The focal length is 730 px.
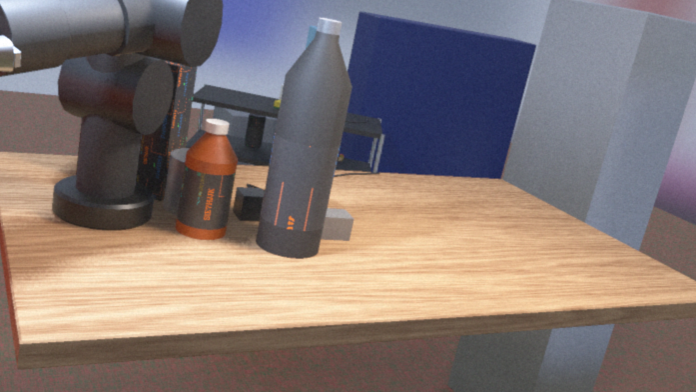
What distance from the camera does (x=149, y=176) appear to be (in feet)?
3.52

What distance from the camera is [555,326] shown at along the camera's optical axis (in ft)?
3.29

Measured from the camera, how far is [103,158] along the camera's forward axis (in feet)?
3.05

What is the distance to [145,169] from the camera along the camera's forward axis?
1.07 meters

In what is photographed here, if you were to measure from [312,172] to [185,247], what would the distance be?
18.8cm

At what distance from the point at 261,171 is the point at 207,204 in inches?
14.85

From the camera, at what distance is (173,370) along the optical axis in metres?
2.26

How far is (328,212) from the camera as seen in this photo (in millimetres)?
1073

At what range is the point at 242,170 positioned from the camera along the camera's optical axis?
1311mm

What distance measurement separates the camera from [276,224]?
963 millimetres

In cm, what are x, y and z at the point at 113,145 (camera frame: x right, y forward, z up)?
(-29.8, 92.7, 6.4)

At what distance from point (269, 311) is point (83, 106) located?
1.161 ft

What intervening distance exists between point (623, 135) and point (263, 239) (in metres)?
1.31

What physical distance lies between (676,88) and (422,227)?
1.14 m

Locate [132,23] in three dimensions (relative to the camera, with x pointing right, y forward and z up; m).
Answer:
(-0.220, 0.740, 0.176)

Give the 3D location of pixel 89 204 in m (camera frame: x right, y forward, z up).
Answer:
(-0.326, 0.921, -0.011)

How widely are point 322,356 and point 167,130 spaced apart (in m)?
1.62

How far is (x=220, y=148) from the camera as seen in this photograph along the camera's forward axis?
0.95 m
